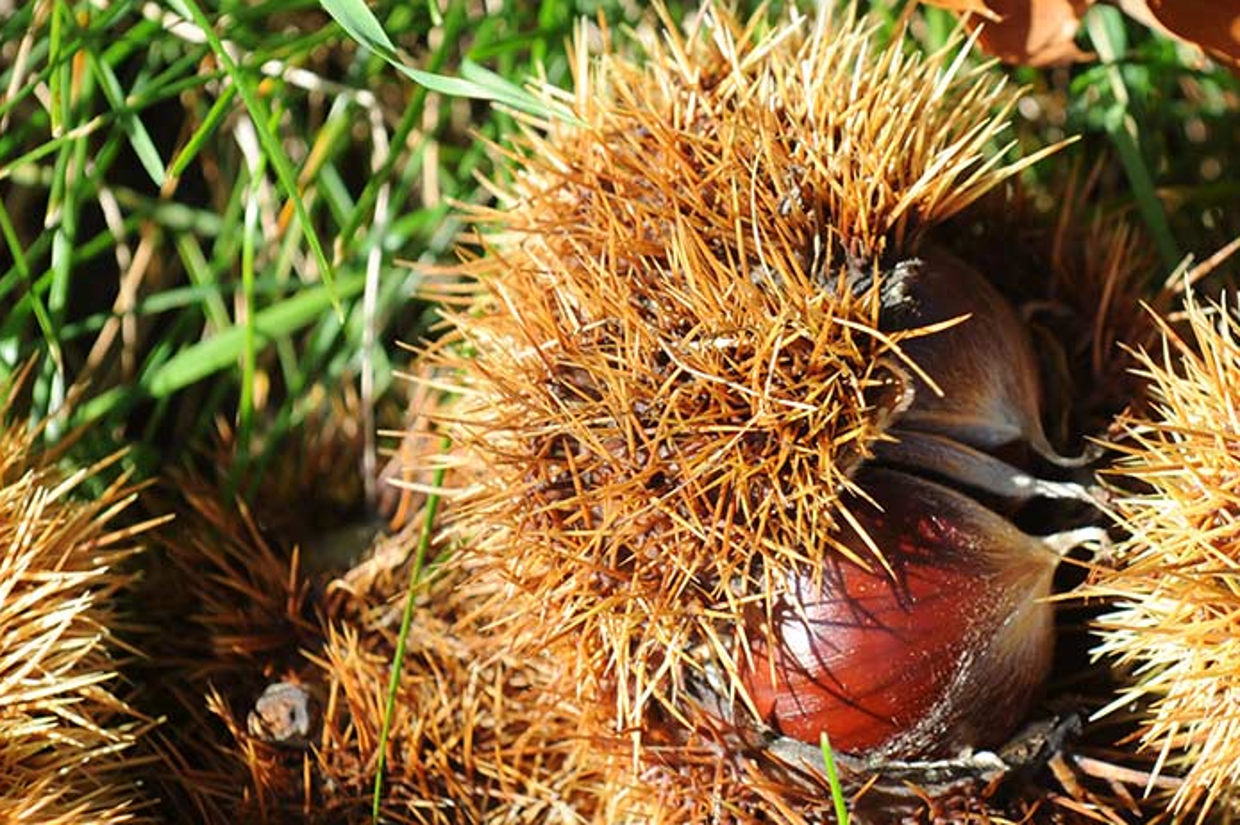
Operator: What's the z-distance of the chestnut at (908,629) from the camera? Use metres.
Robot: ~0.185 m.
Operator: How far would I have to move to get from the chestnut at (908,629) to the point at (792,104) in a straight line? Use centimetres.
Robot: ~4.7 cm.
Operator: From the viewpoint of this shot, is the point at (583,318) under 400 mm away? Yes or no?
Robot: Yes.
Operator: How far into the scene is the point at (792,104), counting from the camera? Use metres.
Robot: ~0.193 m.
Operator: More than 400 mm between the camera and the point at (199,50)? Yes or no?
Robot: No.
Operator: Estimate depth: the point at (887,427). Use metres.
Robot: ~0.187 m.
